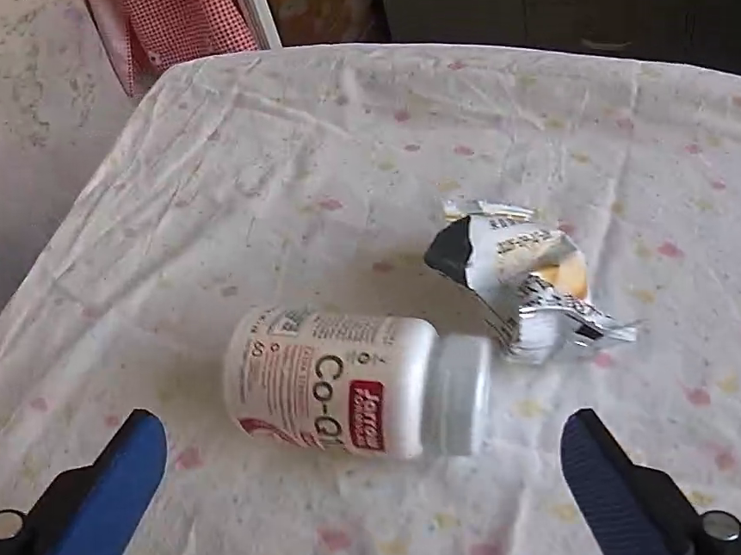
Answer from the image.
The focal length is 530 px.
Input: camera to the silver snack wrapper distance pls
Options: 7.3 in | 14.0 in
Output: 7.3 in
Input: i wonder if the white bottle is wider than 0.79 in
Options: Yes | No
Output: Yes
